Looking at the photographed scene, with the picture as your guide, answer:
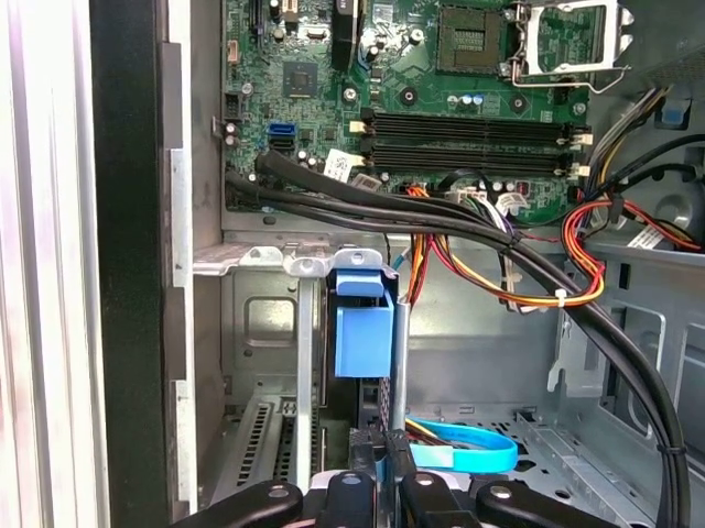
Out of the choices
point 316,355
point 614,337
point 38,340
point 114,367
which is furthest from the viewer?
point 38,340

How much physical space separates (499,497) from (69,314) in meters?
0.310

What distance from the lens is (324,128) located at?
0.283m

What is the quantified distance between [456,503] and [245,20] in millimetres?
287

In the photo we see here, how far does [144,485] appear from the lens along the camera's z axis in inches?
5.64

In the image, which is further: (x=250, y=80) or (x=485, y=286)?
(x=250, y=80)

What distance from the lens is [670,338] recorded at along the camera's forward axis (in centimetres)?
22.3

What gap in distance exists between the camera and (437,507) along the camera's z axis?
0.322 ft

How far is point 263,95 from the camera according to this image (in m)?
0.278

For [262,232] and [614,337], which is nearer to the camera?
[614,337]

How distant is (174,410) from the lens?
14.8 centimetres

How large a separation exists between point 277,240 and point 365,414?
16.3cm

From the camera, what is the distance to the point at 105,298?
13.5 cm

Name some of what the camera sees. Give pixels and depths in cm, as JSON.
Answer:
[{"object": "disk", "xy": [364, 344], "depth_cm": 16.0}, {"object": "metal drive cage", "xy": [266, 319], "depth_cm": 31.2}]

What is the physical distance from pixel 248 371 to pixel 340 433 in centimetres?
16.2

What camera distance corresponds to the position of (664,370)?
22.6 cm

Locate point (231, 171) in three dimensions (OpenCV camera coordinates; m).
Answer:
(-0.075, -0.061, 0.270)

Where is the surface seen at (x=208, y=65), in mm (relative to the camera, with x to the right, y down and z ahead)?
(-82, -115, 245)
